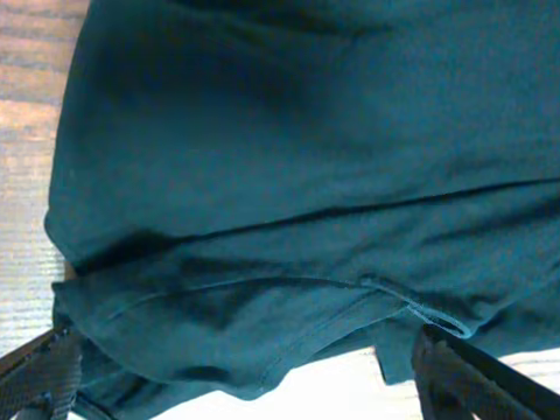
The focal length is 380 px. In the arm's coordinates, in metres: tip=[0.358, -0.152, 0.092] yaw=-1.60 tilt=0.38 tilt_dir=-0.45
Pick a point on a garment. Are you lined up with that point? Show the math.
Garment: pixel (331, 182)
Spot straight below the gripper: (206, 258)
Gap right in the image: about 0.064 m
Gap up in the image: about 0.037 m
Image right, in the arm's axes = (cos(yaw), sin(yaw)) = (cos(-1.60), sin(-1.60)) = (-0.029, -1.000)
Image up, in the arm's axes = (-sin(yaw), cos(yaw)) = (1.000, -0.029)
Move = gap right * image right + gap up * image up = 0.064 * (-0.029, -1.000) + 0.037 * (1.000, -0.029) = (0.035, -0.065) m
New position = tip + move = (0.358, -0.152) + (0.035, -0.065) = (0.393, -0.217) m
Distance to move = sqrt(0.035^2 + (-0.065)^2) = 0.074 m
Lined up (within 0.02 m)? 0.074 >= 0.02, so no
